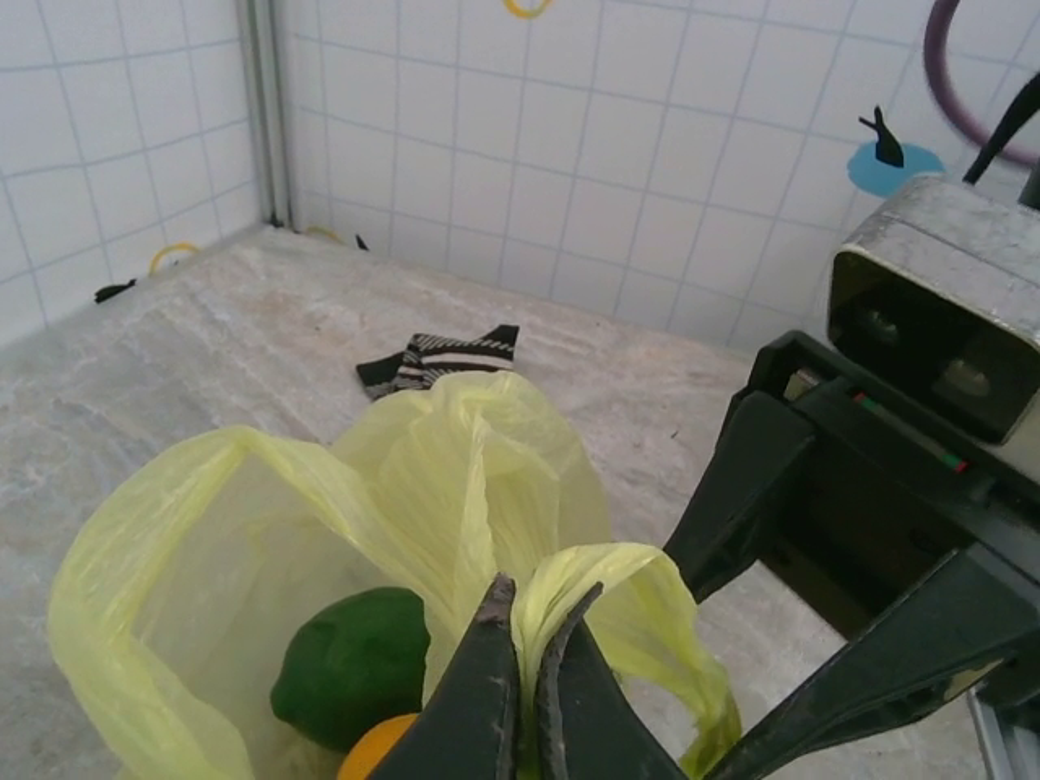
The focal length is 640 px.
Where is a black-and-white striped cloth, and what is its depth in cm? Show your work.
Location: (431, 356)
Endpoints: (357, 374), (513, 344)
Apparent span = sqrt((513 - 357)^2 + (374 - 344)^2) = 159 px
True span ≈ 13.5 cm
Distance from the camera = focal length * true span / apparent span = 640 * 13.5 / 159 = 54.3 cm
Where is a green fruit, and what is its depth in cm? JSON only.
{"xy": [355, 658], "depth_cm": 27.1}
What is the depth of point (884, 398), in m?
0.17
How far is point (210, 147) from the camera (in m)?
0.69
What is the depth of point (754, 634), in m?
0.38
